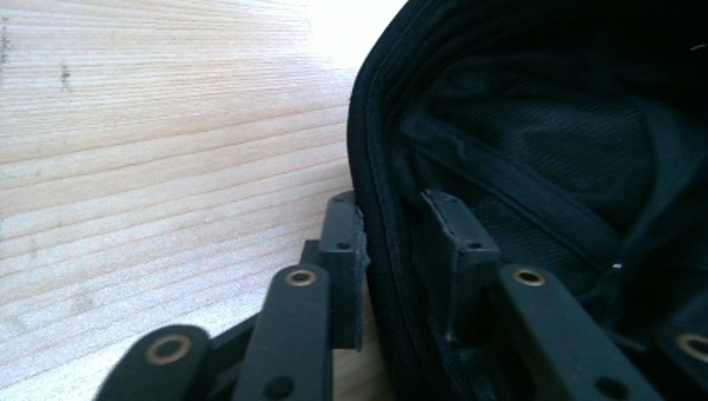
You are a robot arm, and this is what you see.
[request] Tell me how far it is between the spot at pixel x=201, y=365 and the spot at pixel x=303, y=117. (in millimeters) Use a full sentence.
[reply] As the crow flies, the spot at pixel x=201, y=365 to the spot at pixel x=303, y=117 is 136 mm.
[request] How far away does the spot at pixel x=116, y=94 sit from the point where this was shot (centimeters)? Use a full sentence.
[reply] Relative to the camera, the spot at pixel x=116, y=94 sits at a depth of 15.5 cm.
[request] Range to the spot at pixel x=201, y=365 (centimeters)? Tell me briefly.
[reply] The spot at pixel x=201, y=365 sits 5.4 cm from the camera.
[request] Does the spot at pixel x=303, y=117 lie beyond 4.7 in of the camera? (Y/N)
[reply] Y
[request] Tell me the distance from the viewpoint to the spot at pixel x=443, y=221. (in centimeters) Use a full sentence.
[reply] The distance between the lens and the spot at pixel x=443, y=221 is 8.8 cm.
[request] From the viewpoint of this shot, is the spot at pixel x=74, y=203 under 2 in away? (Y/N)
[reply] N
